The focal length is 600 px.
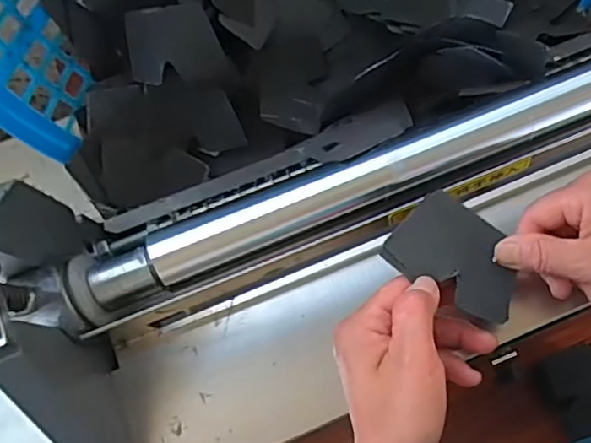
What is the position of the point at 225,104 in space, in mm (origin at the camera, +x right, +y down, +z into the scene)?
(-51, -96, 532)

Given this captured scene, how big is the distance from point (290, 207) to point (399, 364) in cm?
14.1

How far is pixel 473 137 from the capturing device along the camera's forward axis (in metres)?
0.375

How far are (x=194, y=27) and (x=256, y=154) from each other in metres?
0.118

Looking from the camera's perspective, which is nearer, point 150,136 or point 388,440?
point 388,440

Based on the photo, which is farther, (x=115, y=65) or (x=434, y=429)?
(x=115, y=65)

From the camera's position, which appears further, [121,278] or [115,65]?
[115,65]

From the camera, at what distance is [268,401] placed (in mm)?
389

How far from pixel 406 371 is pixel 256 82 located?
1.096ft

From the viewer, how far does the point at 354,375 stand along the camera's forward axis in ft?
0.980

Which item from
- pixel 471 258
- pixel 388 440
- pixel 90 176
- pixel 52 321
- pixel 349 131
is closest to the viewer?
pixel 388 440

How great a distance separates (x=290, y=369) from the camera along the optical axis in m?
0.392

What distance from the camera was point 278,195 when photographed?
15.36 inches

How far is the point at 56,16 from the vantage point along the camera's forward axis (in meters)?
0.540

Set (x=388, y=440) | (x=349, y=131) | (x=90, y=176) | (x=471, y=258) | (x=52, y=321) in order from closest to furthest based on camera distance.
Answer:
(x=388, y=440), (x=471, y=258), (x=52, y=321), (x=349, y=131), (x=90, y=176)

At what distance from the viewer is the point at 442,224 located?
335 mm

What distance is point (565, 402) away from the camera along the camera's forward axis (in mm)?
477

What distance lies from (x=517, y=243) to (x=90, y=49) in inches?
15.48

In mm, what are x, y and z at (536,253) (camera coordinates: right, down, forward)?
(138, 18, 319)

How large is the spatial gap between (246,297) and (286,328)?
0.035 m

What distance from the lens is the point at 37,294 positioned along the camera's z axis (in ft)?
1.250

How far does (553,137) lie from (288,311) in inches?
8.22

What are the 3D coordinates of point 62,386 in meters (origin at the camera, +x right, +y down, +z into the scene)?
(-0.126, 0.095, 0.378)
